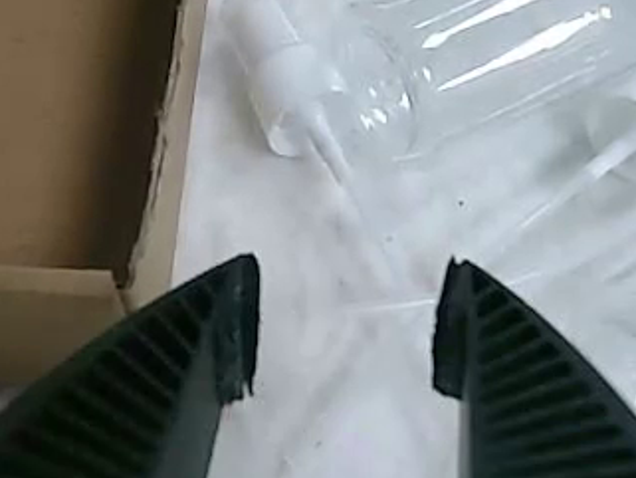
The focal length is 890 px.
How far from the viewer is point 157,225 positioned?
6.76 inches

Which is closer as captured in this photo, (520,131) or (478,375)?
(478,375)

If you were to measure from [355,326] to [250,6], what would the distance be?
8.5 cm

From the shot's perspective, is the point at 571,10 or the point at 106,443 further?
the point at 571,10

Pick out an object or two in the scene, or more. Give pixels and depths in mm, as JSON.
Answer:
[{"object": "cardboard box", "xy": [181, 16], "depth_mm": 185}]

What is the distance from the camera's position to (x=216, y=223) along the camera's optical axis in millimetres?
213

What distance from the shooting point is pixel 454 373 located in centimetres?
12.7

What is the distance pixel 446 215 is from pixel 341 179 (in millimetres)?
27

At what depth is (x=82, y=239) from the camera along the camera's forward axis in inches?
8.28

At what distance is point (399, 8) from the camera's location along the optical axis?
0.246m

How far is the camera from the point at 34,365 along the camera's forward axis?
17.9 cm

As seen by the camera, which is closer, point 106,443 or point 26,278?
point 106,443

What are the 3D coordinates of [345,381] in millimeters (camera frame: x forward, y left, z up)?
(197, -6, -31)

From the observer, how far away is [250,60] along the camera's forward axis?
21.8cm

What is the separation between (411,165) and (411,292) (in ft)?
0.112

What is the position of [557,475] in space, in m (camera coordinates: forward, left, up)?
(0.092, -0.024, -0.023)

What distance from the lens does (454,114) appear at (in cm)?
23.0

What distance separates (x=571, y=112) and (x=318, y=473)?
0.369 feet
